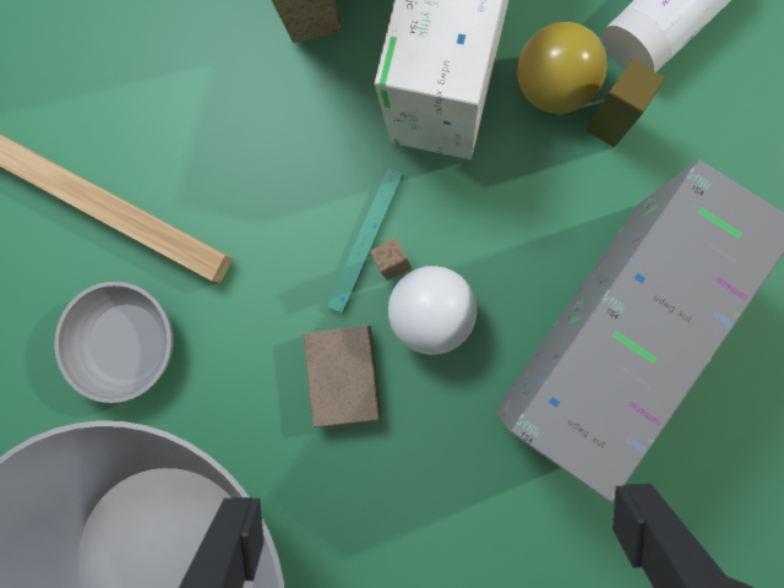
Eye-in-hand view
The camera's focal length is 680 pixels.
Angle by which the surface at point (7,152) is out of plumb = 90°
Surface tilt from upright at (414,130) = 0°
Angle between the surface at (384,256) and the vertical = 90°
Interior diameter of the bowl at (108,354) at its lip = 76 mm
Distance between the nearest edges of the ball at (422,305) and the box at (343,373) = 17 mm
